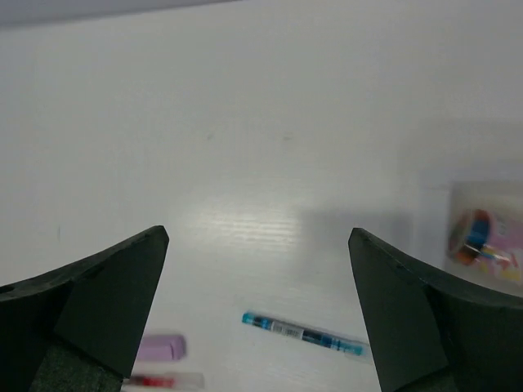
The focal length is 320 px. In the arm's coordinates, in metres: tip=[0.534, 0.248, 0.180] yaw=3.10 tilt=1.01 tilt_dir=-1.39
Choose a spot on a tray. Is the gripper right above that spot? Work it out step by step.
Tray: pixel (426, 214)
Where the gripper would land: (320, 230)
Offset right in the image ≈ 0.090 m
Offset up in the image ≈ 0.015 m
Image right, in the arm's axes = (cos(yaw), sin(yaw)) = (cos(3.10), sin(3.10)) = (-0.999, 0.042)
Image up, in the arm's axes = (-sin(yaw), cos(yaw)) = (-0.042, -0.999)
Move = offset right * image right + offset up * image up = 0.090 * (-0.999, 0.042) + 0.015 * (-0.042, -0.999) = (-0.091, -0.011) m
Goal = tip + move = (0.534, 0.248) + (-0.091, -0.011) = (0.443, 0.237) m
Length of the move = sqrt((-0.091)^2 + (-0.011)^2) = 0.092 m
Lined up (within 0.02 m)? 0.092 >= 0.02, so no
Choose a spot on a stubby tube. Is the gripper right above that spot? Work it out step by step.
Stubby tube: pixel (476, 237)
Where the gripper would land: (320, 230)
Offset right in the image ≈ 0.116 m
Offset up in the image ≈ -0.003 m
Image right, in the arm's axes = (cos(yaw), sin(yaw)) = (cos(3.10), sin(3.10)) = (-0.999, 0.042)
Image up, in the arm's axes = (-sin(yaw), cos(yaw)) = (-0.042, -0.999)
Move = offset right * image right + offset up * image up = 0.116 * (-0.999, 0.042) + (-0.003) * (-0.042, -0.999) = (-0.116, 0.008) m
Goal = tip + move = (0.534, 0.248) + (-0.116, 0.008) = (0.418, 0.256) m
Length of the move = sqrt((-0.116)^2 + 0.008^2) = 0.116 m
Lined up (within 0.02 m)? 0.116 >= 0.02, so no
